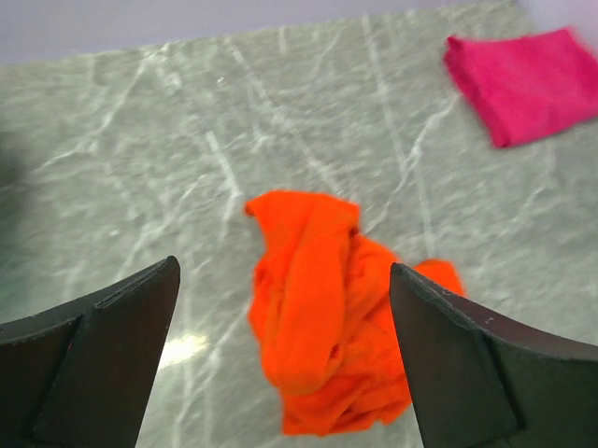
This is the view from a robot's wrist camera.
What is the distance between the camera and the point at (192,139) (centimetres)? approximately 47 cm
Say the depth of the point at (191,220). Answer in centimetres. approximately 43 cm
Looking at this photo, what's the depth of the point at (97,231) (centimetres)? approximately 41 cm
